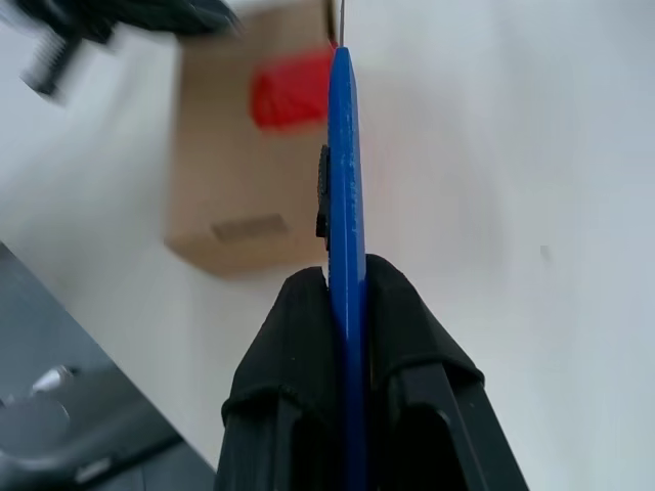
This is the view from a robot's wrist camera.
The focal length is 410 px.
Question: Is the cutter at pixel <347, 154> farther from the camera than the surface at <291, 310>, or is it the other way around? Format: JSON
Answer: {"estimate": "cutter at pixel <347, 154>"}

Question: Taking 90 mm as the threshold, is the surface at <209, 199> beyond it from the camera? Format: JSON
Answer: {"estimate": true}

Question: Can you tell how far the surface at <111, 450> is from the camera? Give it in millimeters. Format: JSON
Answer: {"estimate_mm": 389}

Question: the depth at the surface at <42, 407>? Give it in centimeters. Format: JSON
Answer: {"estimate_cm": 36.9}

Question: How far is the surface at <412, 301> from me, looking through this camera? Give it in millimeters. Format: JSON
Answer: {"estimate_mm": 71}

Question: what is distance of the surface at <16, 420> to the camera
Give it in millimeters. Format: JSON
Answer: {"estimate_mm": 360}

